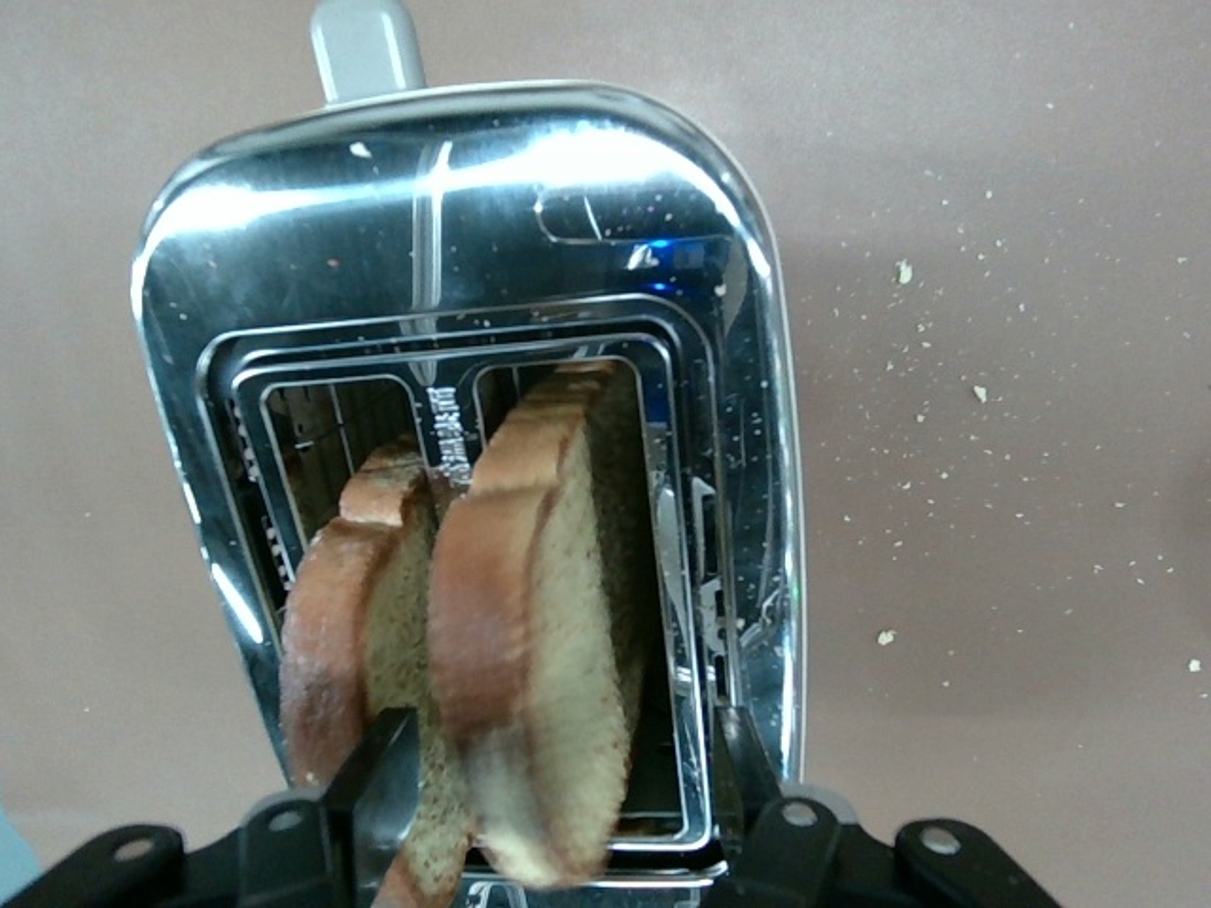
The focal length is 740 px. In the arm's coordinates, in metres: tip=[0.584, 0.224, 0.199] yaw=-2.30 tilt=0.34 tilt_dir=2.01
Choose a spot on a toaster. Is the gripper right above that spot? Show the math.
Toaster: at (364, 273)
Where the gripper would land: (565, 739)
Offset right in the picture ≈ -0.043 m
Offset up in the picture ≈ 0.099 m
Picture right, in the arm's axes = (cos(yaw), sin(yaw)) = (cos(-2.30), sin(-2.30)) = (-0.666, -0.746)
Picture up, in the arm's axes = (-sin(yaw), cos(yaw)) = (0.746, -0.666)
Move = offset right × picture right + offset up × picture up = -0.043 × (-0.666, -0.746) + 0.099 × (0.746, -0.666) = (0.102, -0.034) m
New position = tip + move = (0.584, 0.224) + (0.102, -0.034) = (0.686, 0.190) m
Length of the move = √(0.102² + (-0.034)²) = 0.108 m
Lined up (within 0.02 m)? 0.108 ≥ 0.02, so no
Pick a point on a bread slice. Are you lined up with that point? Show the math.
Bread slice: at (544, 610)
Where the gripper would land: (565, 739)
Offset right in the picture ≈ -0.001 m
Offset up in the picture ≈ 0.041 m
Picture right, in the arm's axes = (cos(yaw), sin(yaw)) = (cos(-2.30), sin(-2.30)) = (-0.666, -0.746)
Picture up, in the arm's axes = (-sin(yaw), cos(yaw)) = (0.746, -0.666)
Move = offset right × picture right + offset up × picture up = -0.001 × (-0.666, -0.746) + 0.041 × (0.746, -0.666) = (0.031, -0.027) m
New position = tip + move = (0.584, 0.224) + (0.031, -0.027) = (0.615, 0.197) m
Length of the move = √(0.031² + (-0.027)²) = 0.041 m
Lined up (within 0.02 m)? 0.041 ≥ 0.02, so no
